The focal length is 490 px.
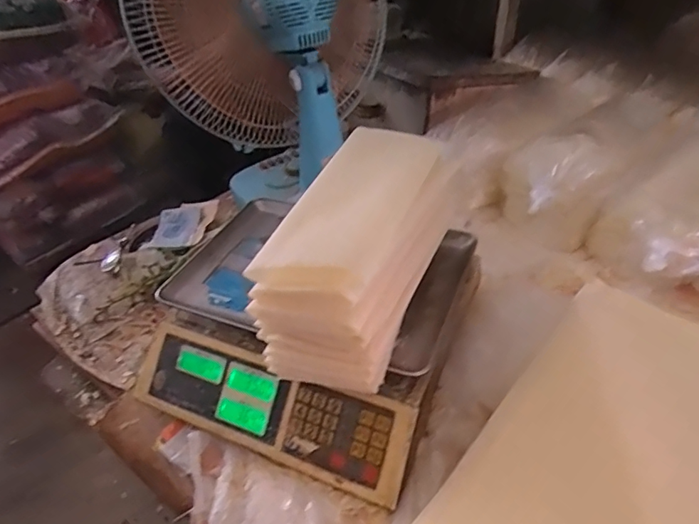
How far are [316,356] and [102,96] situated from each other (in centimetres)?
155.9

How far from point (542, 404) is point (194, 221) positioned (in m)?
0.646

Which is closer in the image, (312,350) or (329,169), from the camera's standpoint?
(312,350)

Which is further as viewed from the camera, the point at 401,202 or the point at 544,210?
the point at 544,210

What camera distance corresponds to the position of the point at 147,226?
0.875m

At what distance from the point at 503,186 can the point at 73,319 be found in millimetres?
701

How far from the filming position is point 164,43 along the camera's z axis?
28.19 inches

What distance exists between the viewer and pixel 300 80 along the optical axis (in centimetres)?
71.7

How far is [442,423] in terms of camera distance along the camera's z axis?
1.775ft

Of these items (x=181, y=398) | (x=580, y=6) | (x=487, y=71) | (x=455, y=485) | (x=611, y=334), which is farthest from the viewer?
(x=580, y=6)

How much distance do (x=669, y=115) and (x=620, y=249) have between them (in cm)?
32.9

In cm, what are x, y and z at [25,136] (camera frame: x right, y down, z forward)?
(-86.3, -33.5, 131.0)

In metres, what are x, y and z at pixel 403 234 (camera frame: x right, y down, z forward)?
(0.050, -0.025, 0.455)

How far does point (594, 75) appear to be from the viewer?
887 mm

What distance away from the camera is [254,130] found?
0.830m

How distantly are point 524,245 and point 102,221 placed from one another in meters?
1.349

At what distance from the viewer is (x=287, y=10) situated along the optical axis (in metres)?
0.631

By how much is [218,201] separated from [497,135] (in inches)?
19.87

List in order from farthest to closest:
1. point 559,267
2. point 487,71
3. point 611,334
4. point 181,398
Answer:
1. point 487,71
2. point 559,267
3. point 181,398
4. point 611,334

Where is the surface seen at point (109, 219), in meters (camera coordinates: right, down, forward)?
(-0.778, -0.137, 1.594)

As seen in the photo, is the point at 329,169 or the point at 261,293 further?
the point at 329,169

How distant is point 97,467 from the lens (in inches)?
40.51

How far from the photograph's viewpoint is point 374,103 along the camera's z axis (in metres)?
0.990
